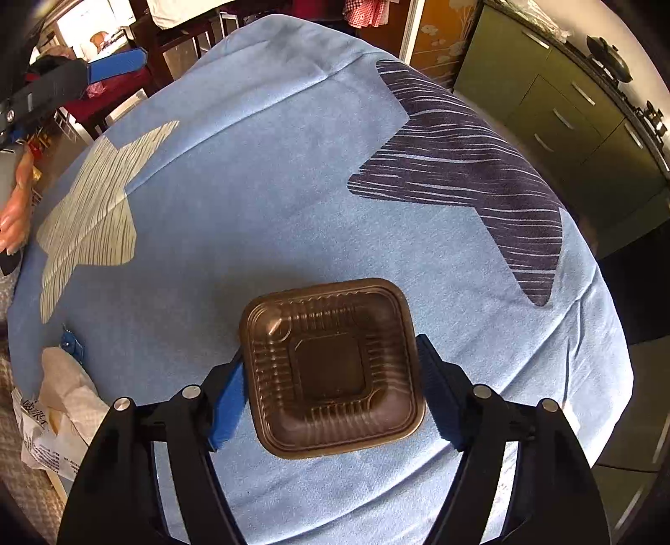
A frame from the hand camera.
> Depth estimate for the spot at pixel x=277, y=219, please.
13.9 cm from the camera.
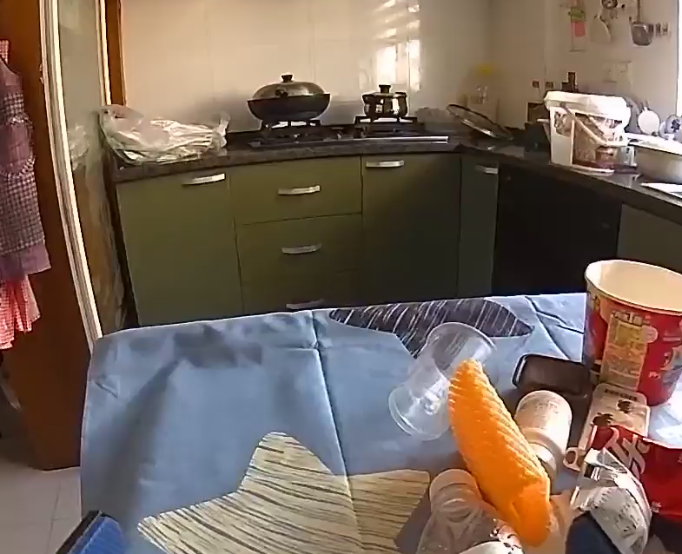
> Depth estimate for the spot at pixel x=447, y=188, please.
198.3 cm from the camera.
